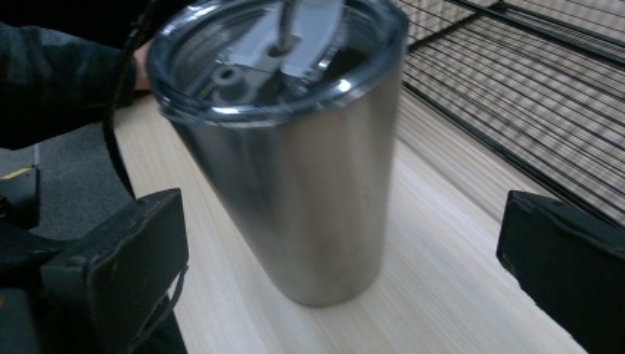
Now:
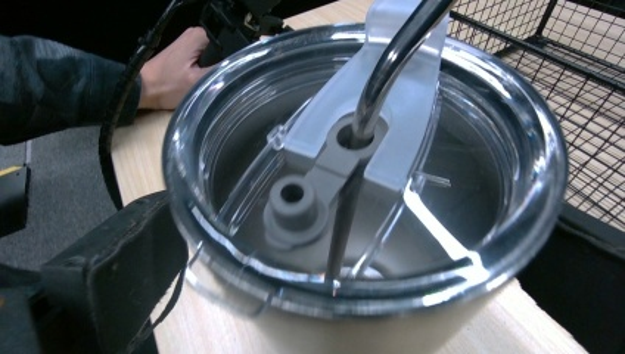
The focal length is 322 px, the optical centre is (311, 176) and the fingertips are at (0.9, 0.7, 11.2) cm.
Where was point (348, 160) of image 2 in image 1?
[272, 63]
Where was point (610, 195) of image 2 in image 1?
[565, 140]
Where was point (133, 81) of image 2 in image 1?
[129, 63]
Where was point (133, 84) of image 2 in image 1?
[129, 66]
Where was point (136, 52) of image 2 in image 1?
[129, 35]
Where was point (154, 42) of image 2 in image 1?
[145, 25]
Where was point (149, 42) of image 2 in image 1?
[141, 25]
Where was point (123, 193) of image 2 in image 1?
[128, 166]
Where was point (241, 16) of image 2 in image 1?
out of view
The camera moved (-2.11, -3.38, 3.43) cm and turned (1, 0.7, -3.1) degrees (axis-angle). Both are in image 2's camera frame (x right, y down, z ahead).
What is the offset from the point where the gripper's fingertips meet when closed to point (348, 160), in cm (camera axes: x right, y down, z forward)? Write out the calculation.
Match in image 1: (272, 63)
Lens distortion: small
With the camera's turn undone = (272, 63) rotated by (-1, -0.7, 3.1) degrees = (274, 67)
Parallax in y = 67 - 160 = -93 px
Pixels from centre = 67 - 176 = -109 px
Depth = (focal length * move down - pixels from centre * move ahead) / parallax = (322 * (-3.38) - (-109) * 3.43) / (-93) = (-1088.36 - (-373.87)) / (-93) = -714.49 / (-93) = 7.7 cm
Right of the camera = (x - centre x) * depth / focal length = (348 - 311) * 7.7 / 322 = 0.9 cm
Down from the camera = (y - centre y) * depth / focal length = (160 - 176) * 7.7 / 322 = -0.4 cm
From the fingertips = (right, down, depth) - fingertips = (0.9, -0.4, 7.7) - (0.9, 0.7, 11.2) = (0.0, -1.1, -3.5) cm
Would the fingertips close on that exact spot? no
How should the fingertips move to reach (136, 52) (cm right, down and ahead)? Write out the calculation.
Match in image 1: (129, 35)
Lens distortion: small
With the camera's turn undone = (129, 35) rotated by (-1, -0.7, 3.1) degrees = (133, 31)
Parallax in y = 31 - 52 = -21 px
Pixels from centre = 31 - 176 = -145 px
Depth = (focal length * move down - pixels from centre * move ahead) / parallax = (322 * (-3.38) - (-145) * 3.43) / (-21) = (-1088.36 - (-497.35)) / (-21) = -591.01 / (-21) = 28.1 cm
Right of the camera ~ -15.5 cm
Down from the camera ~ -11.0 cm
From the fingertips = (right, down, depth) - fingertips = (-15.5, -11.0, 28.1) - (0.9, 0.7, 11.2) = (-16.4, -11.7, 16.9) cm
Would the fingertips close on that exact spot? no
